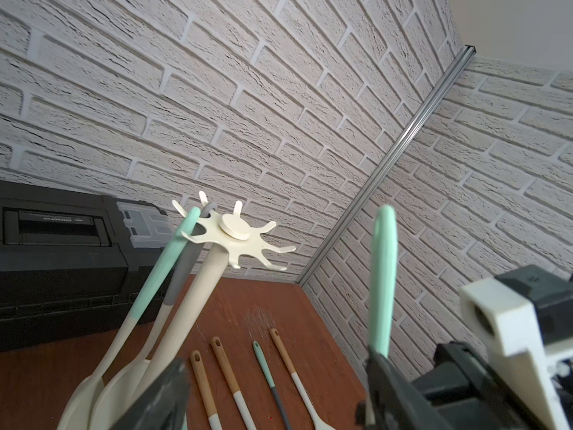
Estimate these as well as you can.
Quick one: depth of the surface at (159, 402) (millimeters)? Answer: 67 mm
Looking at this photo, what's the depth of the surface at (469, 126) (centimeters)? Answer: 76.3 cm
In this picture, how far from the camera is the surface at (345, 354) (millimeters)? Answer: 885 mm
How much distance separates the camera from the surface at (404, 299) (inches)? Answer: 30.8 in
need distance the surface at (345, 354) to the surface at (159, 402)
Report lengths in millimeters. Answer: 944 mm
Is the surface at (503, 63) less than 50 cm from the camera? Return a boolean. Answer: false
